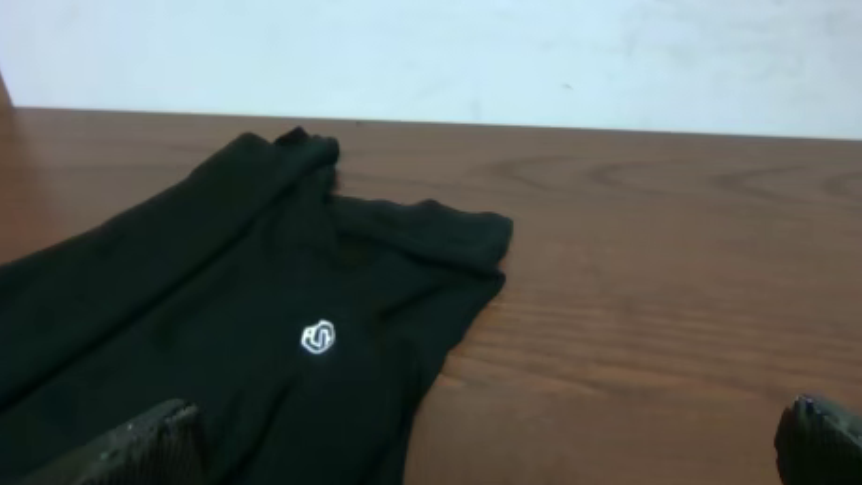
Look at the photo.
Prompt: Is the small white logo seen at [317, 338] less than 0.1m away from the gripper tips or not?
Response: No

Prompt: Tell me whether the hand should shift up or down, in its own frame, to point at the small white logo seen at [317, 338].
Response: Move down.

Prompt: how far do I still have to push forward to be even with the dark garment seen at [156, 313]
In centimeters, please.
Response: 22.3cm or so.

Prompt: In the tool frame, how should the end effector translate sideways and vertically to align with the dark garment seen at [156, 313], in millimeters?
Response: It's 201mm left and 138mm down in the gripper's frame.

